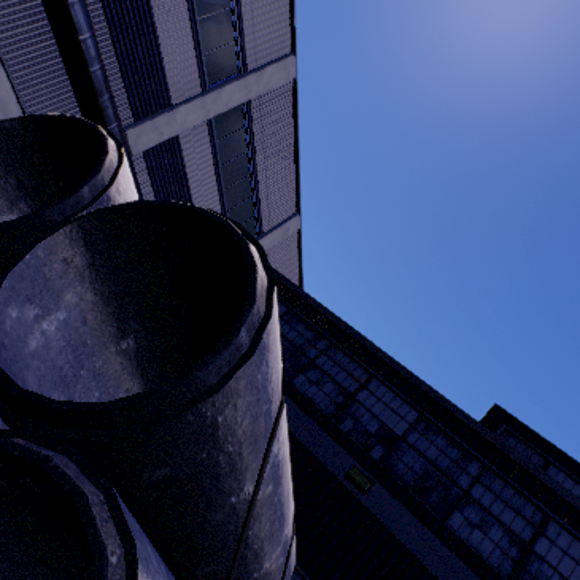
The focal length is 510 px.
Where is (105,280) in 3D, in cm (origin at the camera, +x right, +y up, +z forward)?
(-165, 10, 449)

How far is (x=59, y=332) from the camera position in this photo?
4312 millimetres

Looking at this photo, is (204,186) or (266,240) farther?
(266,240)

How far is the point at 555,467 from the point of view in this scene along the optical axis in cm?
1319

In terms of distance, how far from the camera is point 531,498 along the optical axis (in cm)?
969

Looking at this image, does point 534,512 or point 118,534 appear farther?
point 534,512

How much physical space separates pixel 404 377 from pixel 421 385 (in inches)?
15.5

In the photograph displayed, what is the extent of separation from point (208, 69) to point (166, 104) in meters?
2.02

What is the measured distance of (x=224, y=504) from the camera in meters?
4.11

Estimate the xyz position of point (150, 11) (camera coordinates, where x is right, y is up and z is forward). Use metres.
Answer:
(-4.10, 8.13, 13.86)

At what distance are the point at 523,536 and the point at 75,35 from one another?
13.9 meters

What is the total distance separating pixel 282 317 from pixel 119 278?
8165 millimetres

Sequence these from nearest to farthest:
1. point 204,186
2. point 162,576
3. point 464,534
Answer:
point 162,576
point 464,534
point 204,186

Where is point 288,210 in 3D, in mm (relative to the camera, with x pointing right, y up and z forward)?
(-119, 3901, 24143)

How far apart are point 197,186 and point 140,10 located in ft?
22.4

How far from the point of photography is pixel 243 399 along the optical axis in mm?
3397

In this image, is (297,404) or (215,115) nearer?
(297,404)

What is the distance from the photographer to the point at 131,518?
2.88 m

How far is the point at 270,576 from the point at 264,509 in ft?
6.10

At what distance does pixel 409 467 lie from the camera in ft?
33.4

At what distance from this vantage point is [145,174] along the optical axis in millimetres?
17012

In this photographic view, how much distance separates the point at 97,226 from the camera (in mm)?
4077

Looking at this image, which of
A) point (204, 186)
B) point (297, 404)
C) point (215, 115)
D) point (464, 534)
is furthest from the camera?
point (204, 186)
